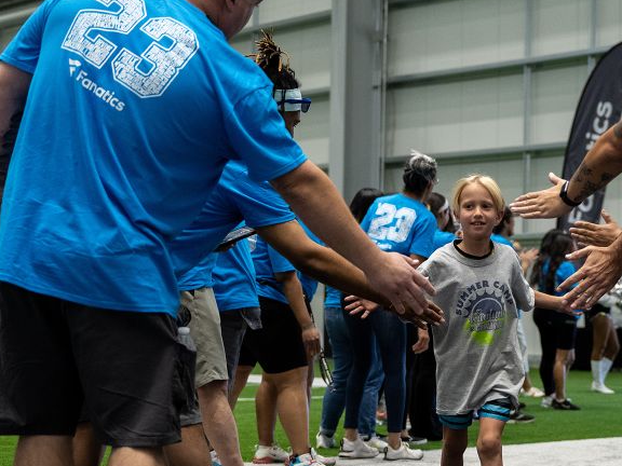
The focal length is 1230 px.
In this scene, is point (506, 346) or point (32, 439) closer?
point (32, 439)

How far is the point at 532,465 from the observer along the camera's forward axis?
7.22m

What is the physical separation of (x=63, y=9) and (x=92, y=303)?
797 millimetres

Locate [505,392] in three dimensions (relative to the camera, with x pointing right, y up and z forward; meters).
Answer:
(0.78, -0.64, 4.88)

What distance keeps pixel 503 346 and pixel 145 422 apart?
2177 millimetres

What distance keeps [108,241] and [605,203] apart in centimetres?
1752

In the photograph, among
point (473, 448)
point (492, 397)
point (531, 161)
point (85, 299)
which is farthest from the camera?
point (531, 161)

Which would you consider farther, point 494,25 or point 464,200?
point 494,25

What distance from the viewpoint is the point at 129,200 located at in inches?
127

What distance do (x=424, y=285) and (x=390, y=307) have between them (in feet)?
0.40

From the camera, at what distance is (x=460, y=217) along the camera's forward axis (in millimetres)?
5143

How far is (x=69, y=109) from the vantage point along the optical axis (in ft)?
10.7

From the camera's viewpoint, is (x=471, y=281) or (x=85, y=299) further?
(x=471, y=281)

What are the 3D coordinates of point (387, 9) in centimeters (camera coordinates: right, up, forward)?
(142, 413, 2296)

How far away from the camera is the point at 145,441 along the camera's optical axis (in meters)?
3.15

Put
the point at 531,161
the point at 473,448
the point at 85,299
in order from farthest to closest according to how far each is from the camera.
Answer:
the point at 531,161 → the point at 473,448 → the point at 85,299

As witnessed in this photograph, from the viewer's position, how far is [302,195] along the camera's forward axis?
3315 millimetres

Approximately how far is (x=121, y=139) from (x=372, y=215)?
193 inches

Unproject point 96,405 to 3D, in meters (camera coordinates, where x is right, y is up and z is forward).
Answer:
(-0.54, -0.44, 3.17)

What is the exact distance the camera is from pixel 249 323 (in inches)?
231

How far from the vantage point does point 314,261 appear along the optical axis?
3735 millimetres

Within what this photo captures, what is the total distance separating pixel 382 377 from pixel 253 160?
5.56 metres

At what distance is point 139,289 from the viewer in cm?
317
